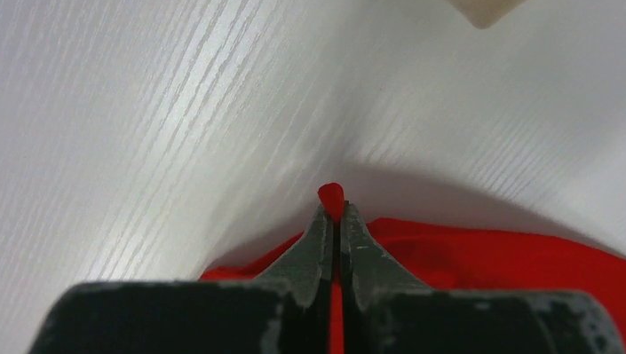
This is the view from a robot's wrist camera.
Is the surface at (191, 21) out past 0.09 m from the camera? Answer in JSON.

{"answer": true}

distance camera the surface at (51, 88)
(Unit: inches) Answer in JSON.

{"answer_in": 6.2}

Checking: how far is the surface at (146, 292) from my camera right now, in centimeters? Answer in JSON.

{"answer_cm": 3.5}

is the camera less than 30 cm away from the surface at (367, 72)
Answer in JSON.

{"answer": true}

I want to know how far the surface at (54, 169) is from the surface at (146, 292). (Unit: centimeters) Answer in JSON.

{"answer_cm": 17.0}

